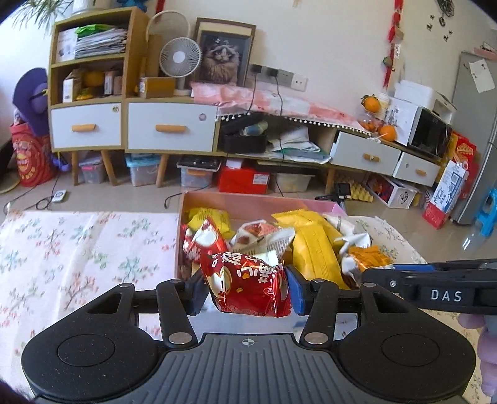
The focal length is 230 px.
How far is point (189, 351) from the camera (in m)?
0.054
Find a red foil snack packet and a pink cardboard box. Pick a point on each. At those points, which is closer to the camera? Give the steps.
Red foil snack packet: at (248, 284), depth ≈ 12.7 cm
Pink cardboard box: at (258, 200), depth ≈ 35.0 cm
Depths: 12.7 < 35.0
Closer to the camera: red foil snack packet
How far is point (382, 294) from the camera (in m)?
0.082
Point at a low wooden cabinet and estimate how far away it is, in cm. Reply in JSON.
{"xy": [171, 127], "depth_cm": 84.0}
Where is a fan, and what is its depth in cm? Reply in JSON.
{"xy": [180, 59], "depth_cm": 79.0}
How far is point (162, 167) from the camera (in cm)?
97.4
